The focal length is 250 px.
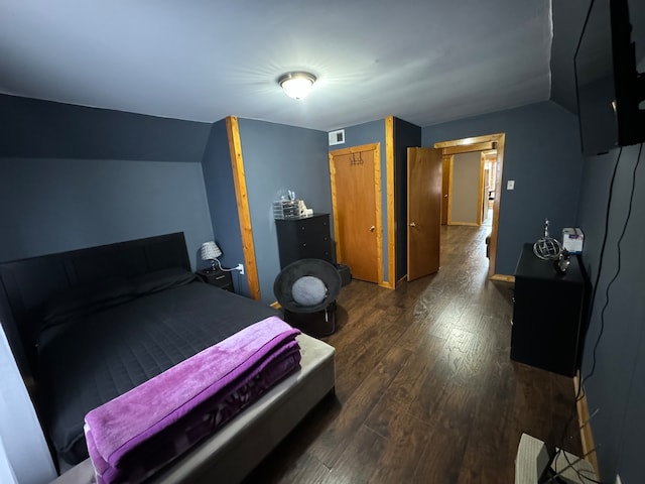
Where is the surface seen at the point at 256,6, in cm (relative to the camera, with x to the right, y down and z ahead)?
(-28, -101, 108)

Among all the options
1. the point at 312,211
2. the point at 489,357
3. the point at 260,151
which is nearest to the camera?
the point at 489,357

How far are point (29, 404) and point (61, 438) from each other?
10.8 inches

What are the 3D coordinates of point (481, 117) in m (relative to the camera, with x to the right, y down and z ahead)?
(2.11, -1.66, 3.33)

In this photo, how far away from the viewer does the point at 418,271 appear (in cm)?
386

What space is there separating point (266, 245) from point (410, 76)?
7.44ft

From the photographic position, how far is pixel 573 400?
1.65 m

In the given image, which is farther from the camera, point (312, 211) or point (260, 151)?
point (312, 211)

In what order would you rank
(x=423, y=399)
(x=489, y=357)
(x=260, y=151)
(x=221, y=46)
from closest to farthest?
(x=221, y=46), (x=423, y=399), (x=489, y=357), (x=260, y=151)

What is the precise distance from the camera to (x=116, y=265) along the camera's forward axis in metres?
2.61

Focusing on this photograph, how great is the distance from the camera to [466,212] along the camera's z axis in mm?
7418

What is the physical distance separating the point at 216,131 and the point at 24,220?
185 centimetres

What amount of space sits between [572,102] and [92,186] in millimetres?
4736

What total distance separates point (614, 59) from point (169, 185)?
349cm

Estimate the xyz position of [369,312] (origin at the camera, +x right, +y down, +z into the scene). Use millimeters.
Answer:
(554, 828, 2965)

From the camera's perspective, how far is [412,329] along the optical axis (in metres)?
2.56

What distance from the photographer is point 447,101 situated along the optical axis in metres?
2.61

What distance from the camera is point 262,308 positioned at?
2.16m

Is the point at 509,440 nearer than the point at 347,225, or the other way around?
the point at 509,440

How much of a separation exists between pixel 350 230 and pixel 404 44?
8.84 ft

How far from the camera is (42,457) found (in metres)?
1.06

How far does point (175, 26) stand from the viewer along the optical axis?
118 cm

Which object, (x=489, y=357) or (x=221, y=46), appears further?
(x=489, y=357)
